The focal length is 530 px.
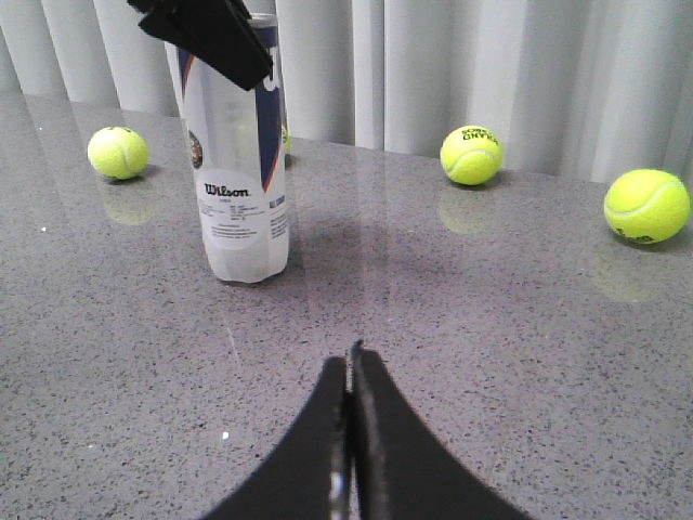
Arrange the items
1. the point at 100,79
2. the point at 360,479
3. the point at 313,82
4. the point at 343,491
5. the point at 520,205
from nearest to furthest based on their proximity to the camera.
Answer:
the point at 343,491
the point at 360,479
the point at 520,205
the point at 313,82
the point at 100,79

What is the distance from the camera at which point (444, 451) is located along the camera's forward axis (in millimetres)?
77

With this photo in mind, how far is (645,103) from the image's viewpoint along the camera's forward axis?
0.579 metres

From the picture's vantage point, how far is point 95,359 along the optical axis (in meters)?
0.387

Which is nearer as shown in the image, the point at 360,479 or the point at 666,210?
the point at 360,479

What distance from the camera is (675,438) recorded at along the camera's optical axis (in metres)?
0.310

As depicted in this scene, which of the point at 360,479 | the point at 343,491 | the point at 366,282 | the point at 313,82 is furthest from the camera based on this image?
the point at 313,82

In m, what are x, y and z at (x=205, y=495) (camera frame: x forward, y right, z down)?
(0.288, -0.074, 0.133)

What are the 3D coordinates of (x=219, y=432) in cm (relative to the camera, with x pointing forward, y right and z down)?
(32.4, -7.5, 11.2)

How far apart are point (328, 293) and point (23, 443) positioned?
23.4cm

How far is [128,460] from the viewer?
0.309 m

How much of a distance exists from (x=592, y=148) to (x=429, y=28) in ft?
0.798

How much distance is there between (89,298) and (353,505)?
429 millimetres

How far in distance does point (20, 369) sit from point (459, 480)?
1.308 feet

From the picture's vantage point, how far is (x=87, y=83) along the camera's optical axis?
1.019 metres

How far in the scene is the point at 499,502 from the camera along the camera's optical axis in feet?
0.209

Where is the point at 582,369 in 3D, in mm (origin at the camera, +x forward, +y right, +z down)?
(360, 160, 82)

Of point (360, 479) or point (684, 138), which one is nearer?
point (360, 479)

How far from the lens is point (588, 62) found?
1.995ft

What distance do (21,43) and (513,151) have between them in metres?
0.955

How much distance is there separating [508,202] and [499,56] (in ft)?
0.572

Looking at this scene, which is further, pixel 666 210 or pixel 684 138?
pixel 684 138

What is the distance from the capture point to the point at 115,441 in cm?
32.1
